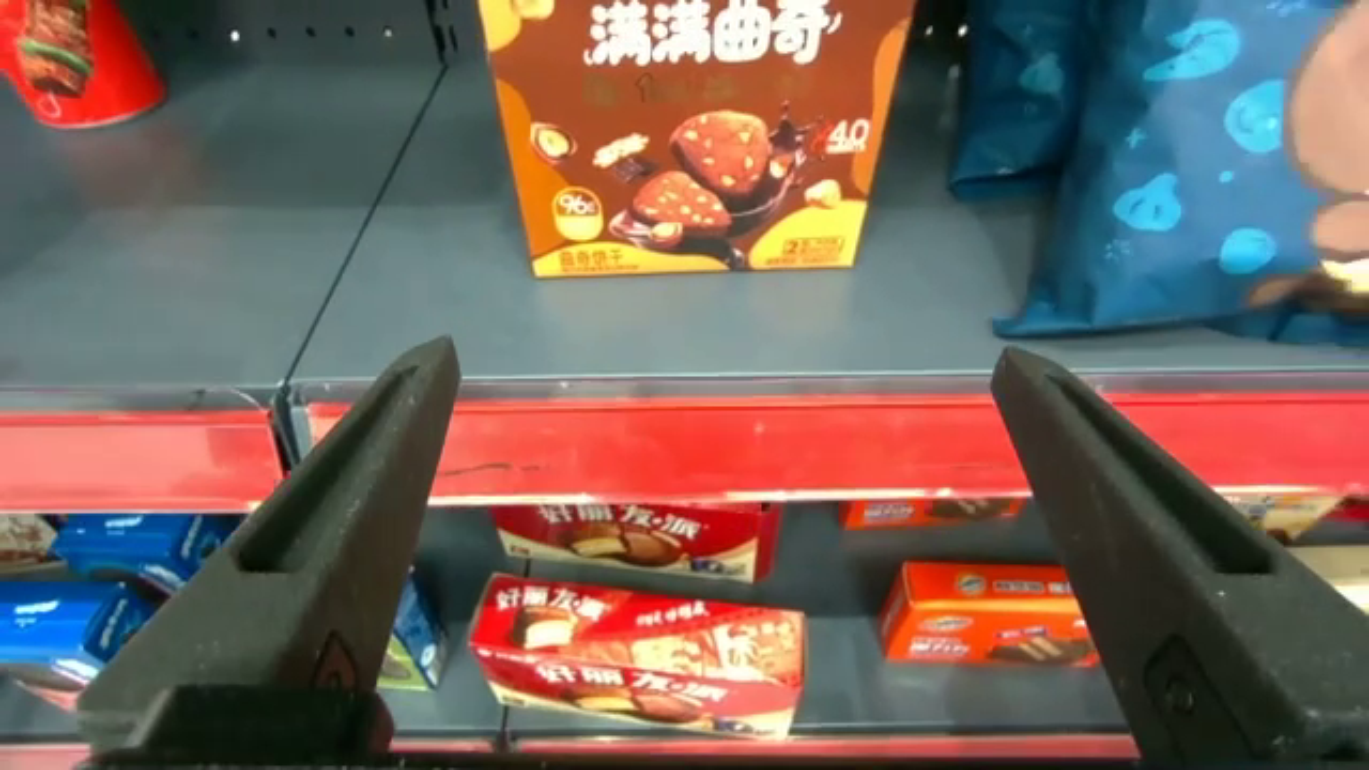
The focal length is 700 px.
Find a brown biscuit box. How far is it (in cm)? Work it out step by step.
Location: (696, 108)
Edges: (505, 139), (882, 139)
Apparent size = 882 - 505 = 377 px
Real size ≈ 12.8 cm
Distance = focal length * real size / apparent size = 700 * 12.8 / 377 = 23.8 cm
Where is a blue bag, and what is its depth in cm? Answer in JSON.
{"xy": [1213, 189], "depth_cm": 21.4}
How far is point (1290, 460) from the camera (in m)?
0.252
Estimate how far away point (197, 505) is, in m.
0.271
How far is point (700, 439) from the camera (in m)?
0.251
